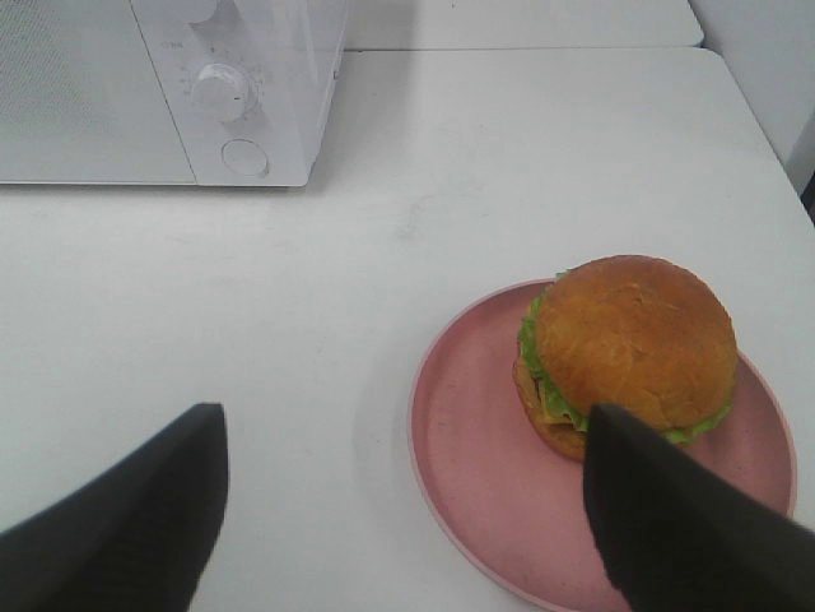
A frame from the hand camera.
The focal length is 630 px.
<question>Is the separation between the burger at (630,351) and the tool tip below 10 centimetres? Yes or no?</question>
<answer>no</answer>
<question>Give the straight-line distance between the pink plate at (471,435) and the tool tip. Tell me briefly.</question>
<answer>Distance is 26.6 centimetres.</answer>
